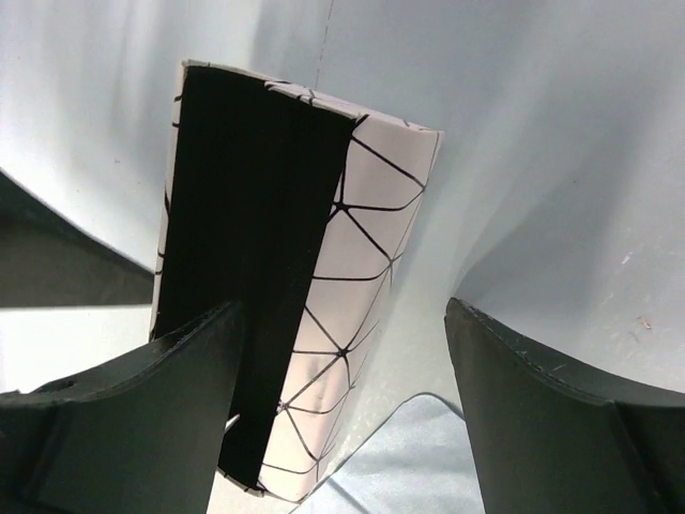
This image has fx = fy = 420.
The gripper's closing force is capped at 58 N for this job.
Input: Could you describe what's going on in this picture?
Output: Two dark gripper fingers reach in from the bottom of the view, with a long box-like item by the left one. The item has a plain black face and a pale side crossed by thin black lines. A piece of light blue-grey cloth lies at the bottom, and the surface around it all is pale.
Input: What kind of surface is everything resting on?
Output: It is a pale, smooth, slightly shiny surface with a few small marks on it.
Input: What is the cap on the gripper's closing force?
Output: 58 N
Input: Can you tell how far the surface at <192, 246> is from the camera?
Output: 13.5 centimeters.
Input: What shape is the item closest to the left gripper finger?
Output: It is a long, narrow rectangular box shape.
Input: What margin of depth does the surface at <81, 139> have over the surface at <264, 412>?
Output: 5.4 centimeters.
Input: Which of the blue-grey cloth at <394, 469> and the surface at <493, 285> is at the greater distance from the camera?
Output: The blue-grey cloth at <394, 469>.
